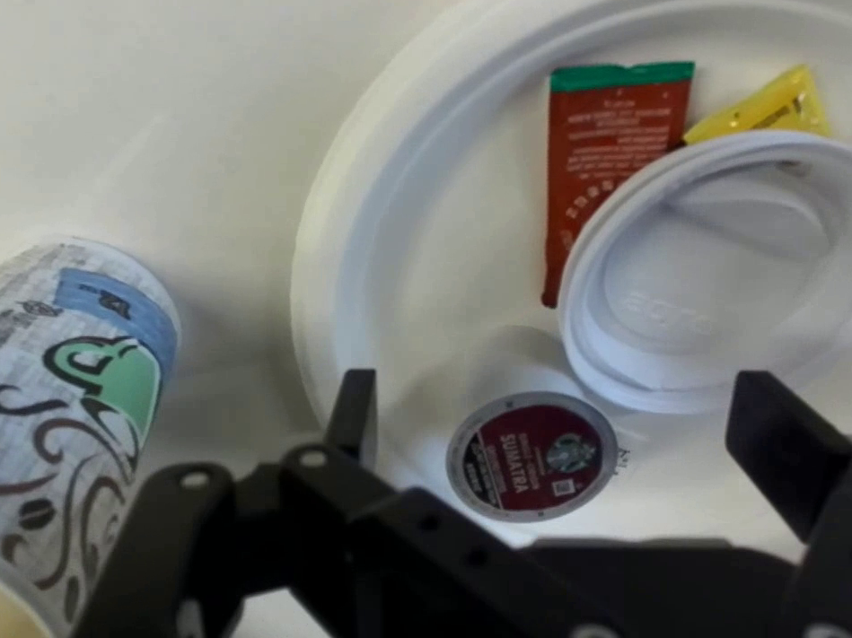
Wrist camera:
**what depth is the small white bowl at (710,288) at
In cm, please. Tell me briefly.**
The depth of the small white bowl at (710,288) is 19.3 cm.

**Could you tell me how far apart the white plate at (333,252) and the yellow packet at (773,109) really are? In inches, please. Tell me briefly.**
distance from the white plate at (333,252) to the yellow packet at (773,109) is roughly 4.8 in

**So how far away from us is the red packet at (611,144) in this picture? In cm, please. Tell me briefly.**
The red packet at (611,144) sits 17.6 cm from the camera.

